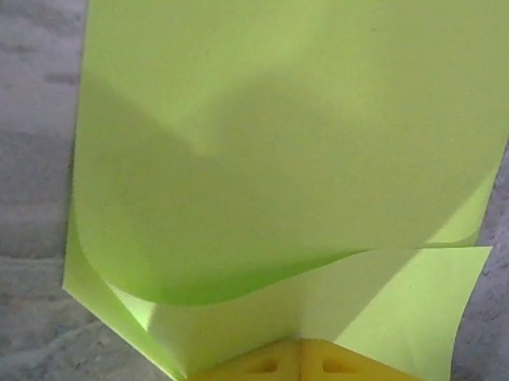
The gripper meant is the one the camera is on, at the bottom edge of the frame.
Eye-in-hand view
offset from gripper axis to the lime yellow-green paper at (313, 29):
0 cm right and 6 cm up.
